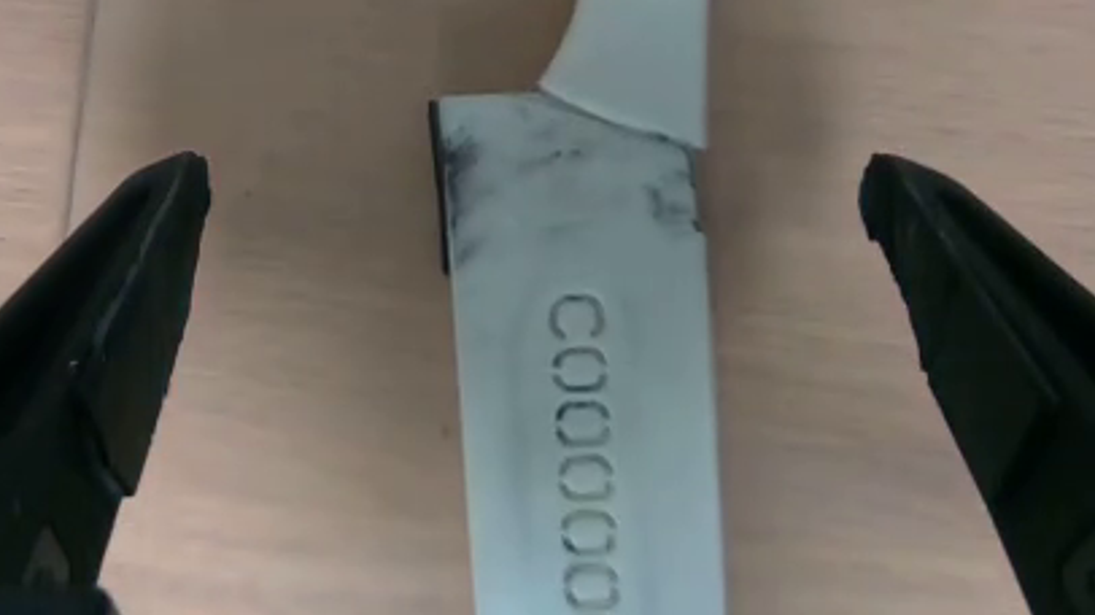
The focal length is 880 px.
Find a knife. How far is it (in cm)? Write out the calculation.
Location: (567, 157)
Opposite edges: (440, 188), (693, 190)
Span in pixels = sqrt((693 - 440)^2 + (190 - 188)^2) = 253 px
Physical span: about 4.6 cm
Distance from the camera = focal length * physical span / span in pixels = 880 * 4.6 / 253 = 16.0 cm
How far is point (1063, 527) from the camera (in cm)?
8.2
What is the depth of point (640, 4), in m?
0.163
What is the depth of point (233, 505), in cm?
17.1
